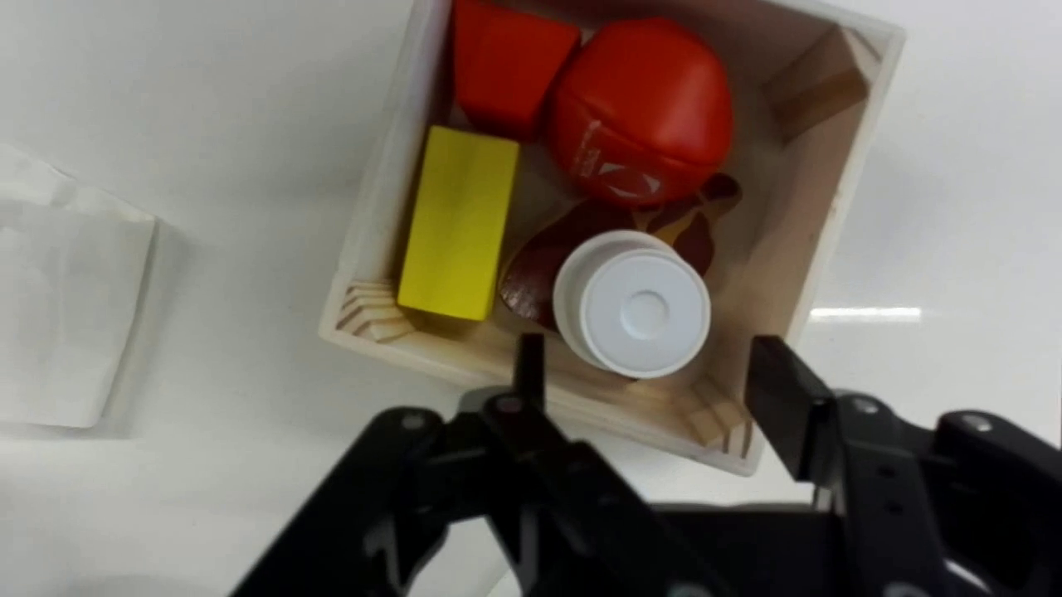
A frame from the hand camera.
distance from the yellow block at pixel (x=458, y=224) to the coffee pod at pixel (x=646, y=310) is roughly 6.9 centimeters
In camera coordinates, the yellow block at pixel (x=458, y=224) has a depth of 20.0 centimeters.
The longest visible dimension of the yellow block at pixel (x=458, y=224) is 6.1 centimeters.
The real width of the yellow block at pixel (x=458, y=224) is roughly 3.1 centimeters.
